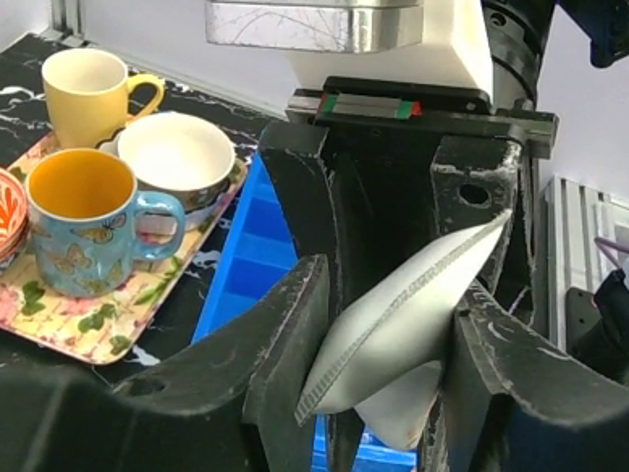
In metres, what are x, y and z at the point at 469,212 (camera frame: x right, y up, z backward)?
(0.041, 0.006, -0.164)

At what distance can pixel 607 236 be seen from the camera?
0.829 meters

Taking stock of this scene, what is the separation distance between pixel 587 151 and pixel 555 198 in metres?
0.082

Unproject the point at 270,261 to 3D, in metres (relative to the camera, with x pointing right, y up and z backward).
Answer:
(-0.045, -0.026, -0.680)

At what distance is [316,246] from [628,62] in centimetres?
71.1

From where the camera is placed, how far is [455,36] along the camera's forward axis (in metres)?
0.147

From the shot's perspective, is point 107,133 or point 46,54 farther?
point 46,54

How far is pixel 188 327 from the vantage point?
0.619 meters

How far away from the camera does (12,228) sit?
562 mm

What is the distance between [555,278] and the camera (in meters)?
0.759

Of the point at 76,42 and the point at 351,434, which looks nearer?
the point at 351,434

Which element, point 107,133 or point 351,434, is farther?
point 107,133

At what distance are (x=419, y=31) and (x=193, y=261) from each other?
554mm

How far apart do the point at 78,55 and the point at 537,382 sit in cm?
70.4

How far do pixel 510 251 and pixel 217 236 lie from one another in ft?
1.725

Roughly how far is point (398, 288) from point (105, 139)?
2.099 feet

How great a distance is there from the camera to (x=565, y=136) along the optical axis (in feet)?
2.773

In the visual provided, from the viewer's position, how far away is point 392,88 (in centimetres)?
17.6

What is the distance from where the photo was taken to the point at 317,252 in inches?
7.87

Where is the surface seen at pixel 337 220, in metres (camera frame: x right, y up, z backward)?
(0.007, 0.005, -0.189)

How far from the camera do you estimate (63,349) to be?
0.568 m

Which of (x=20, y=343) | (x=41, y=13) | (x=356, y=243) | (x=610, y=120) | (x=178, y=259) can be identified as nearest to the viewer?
(x=356, y=243)

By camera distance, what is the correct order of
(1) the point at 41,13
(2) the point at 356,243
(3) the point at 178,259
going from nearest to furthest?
1. (2) the point at 356,243
2. (3) the point at 178,259
3. (1) the point at 41,13
